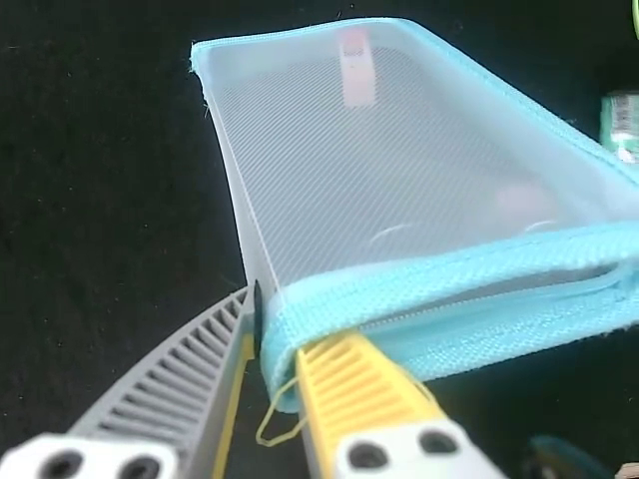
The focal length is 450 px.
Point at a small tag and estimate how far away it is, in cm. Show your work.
Pixel: (355, 55)
Endpoints: (341, 69), (373, 66)
Apparent span = √((373 − 341)² + (69 − 66)²) = 32 px
Actual span ≈ 1.8 cm
Distance = focal length × actual span / apparent span = 450 × 1.8 / 32 = 25.3 cm
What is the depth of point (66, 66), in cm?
28.0
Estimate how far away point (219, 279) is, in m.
0.271
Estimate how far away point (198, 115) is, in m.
0.277
